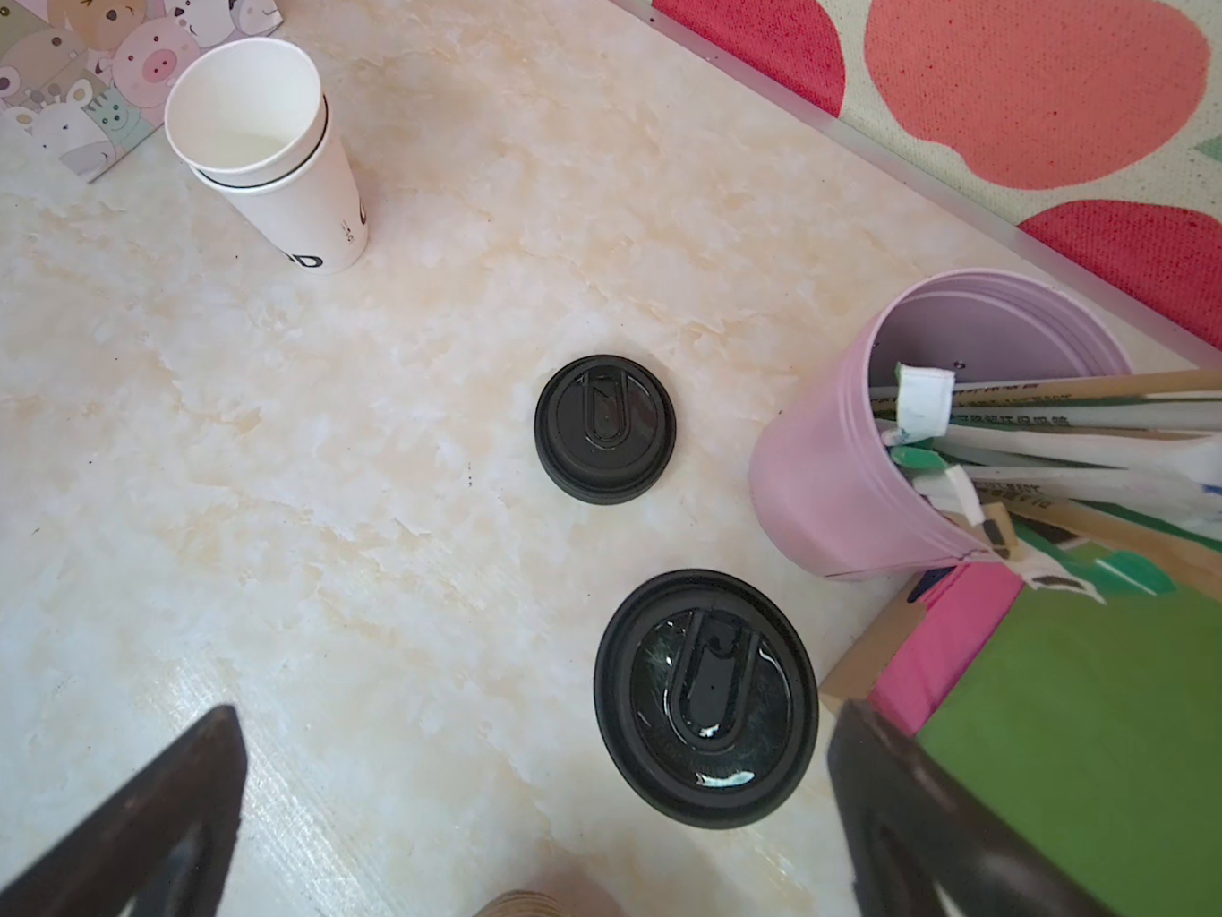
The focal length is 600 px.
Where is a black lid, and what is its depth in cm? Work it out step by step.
Pixel: (702, 681)
Edge pixels: (594, 698), (813, 698)
Size in the image = 813 - 594 = 219 px
Actual size ~ 8.5 cm
Depth = focal length * actual size / size in the image = 600 * 8.5 / 219 = 23.3 cm
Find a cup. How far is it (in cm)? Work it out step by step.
Pixel: (249, 124)
Edge pixels: (204, 184), (338, 138)
Size in the image = sqrt((338 - 204)**2 + (184 - 138)**2) = 142 px
Actual size ~ 7.7 cm
Depth = focal length * actual size / size in the image = 600 * 7.7 / 142 = 32.5 cm
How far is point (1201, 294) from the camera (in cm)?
38.5
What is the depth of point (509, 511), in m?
0.382
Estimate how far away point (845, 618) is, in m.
0.354
